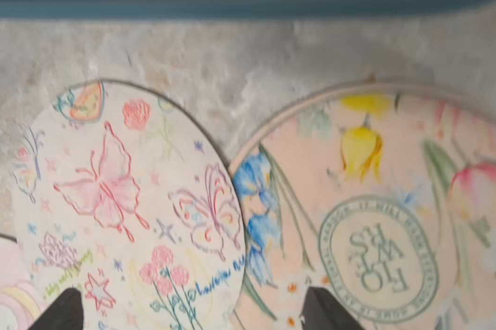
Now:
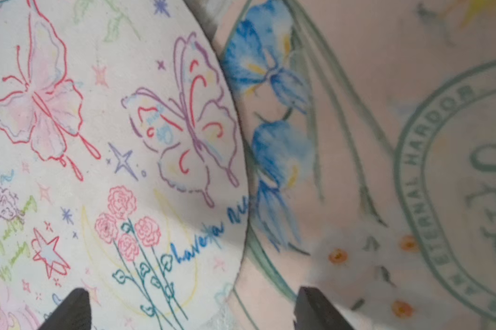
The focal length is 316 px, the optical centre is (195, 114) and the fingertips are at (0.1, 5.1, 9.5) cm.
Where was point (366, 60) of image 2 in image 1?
[305, 190]
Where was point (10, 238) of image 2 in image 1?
[65, 282]
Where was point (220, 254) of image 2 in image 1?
[227, 288]
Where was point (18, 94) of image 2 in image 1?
[87, 182]
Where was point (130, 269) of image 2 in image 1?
[164, 301]
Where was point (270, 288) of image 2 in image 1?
[255, 308]
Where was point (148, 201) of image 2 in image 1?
[181, 256]
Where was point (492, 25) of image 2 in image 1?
[356, 182]
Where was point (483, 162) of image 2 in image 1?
[354, 241]
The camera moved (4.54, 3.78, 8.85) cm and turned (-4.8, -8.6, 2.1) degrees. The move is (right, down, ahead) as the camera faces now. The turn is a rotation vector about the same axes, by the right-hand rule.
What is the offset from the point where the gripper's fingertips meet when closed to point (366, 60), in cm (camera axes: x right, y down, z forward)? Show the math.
Match in image 1: (305, 190)
Lens distortion: small, but non-square pixels can throw off triangulation
Depth: about 8.9 cm
Right of the camera = (x - centre x) * depth / focal length = (366 - 195) * 8.9 / 316 = 4.8 cm
Down from the camera = (y - centre y) * depth / focal length = (60 - 114) * 8.9 / 316 = -1.5 cm
From the fingertips = (right, down, depth) - fingertips = (4.8, -1.5, 8.9) - (0.1, 5.1, 9.5) = (4.7, -6.6, -0.6) cm
Between the fingers? no
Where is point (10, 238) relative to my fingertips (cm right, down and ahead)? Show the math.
Match in image 1: (65, 282)
Lens distortion: small
Corrected for the turn = (65, 282) rotated by (4.8, 8.6, -2.1) degrees = (127, 246)
Shift in x = 127 - 10 = 117 px
Pixels from centre = 127 - 195 = -68 px
Depth = (focal length * move right - pixels from centre * move ahead) / shift = (316 * 4.54 - (-68) * 8.85) / 117 = (1434.64 - (-601.8)) / 117 = 2036.44 / 117 = 17.4 cm
Right of the camera: about -10.2 cm
Down from the camera: about 6.4 cm
From the fingertips = (right, down, depth) - fingertips = (-10.2, 6.4, 17.4) - (0.1, 5.1, 9.5) = (-10.3, 1.3, 7.9) cm
Between the fingers? no
